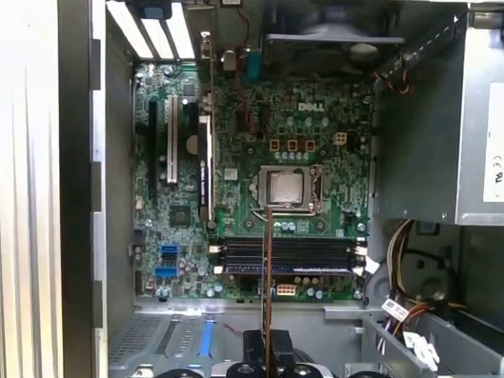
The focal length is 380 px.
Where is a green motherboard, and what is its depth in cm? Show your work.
Position in the image: (292, 139)
Opposite edges: (134, 180), (368, 187)
Size in the image = √((368 − 134)² + (187 − 180)²) = 234 px
Physical size ≈ 24.4 cm
Distance = focal length × physical size ÷ size in the image = 380 × 24.4 ÷ 234 = 39.6 cm
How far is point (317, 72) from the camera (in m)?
0.315
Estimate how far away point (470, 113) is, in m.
0.248
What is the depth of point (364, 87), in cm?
38.5
